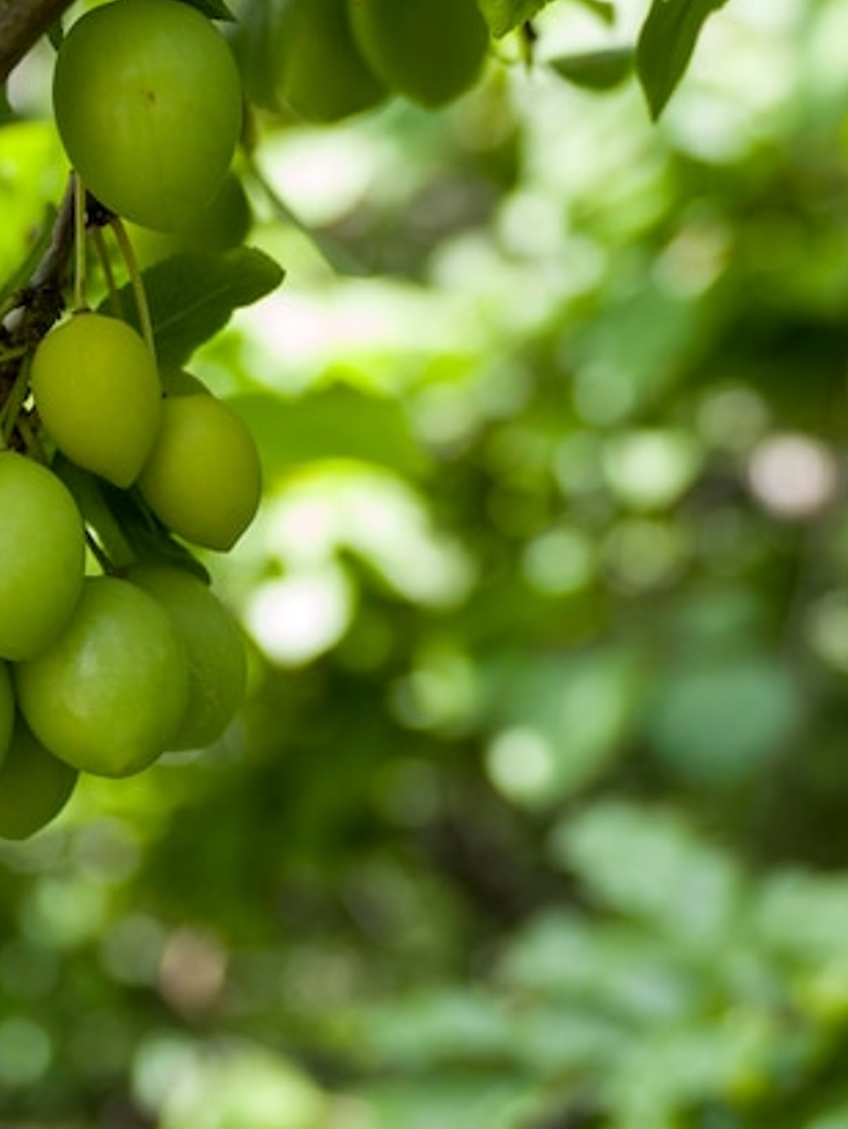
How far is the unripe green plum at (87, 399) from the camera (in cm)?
61.4
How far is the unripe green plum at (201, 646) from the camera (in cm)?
63.4
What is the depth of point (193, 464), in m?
0.627
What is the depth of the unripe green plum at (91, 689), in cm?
60.9
